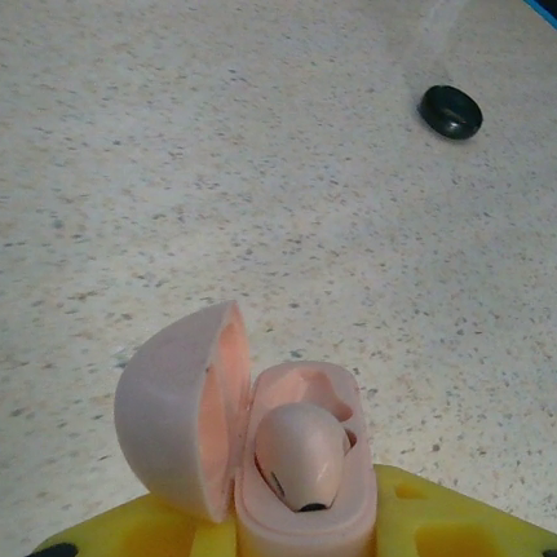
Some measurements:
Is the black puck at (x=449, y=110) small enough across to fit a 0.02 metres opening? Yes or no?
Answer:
No.
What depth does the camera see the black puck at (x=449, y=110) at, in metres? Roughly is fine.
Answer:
0.36 metres.
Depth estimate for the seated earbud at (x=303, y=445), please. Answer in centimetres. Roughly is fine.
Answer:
7 centimetres.
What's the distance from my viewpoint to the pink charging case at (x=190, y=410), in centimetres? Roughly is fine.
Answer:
6 centimetres.
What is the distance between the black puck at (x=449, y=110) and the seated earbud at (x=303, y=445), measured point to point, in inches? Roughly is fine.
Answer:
14 inches.
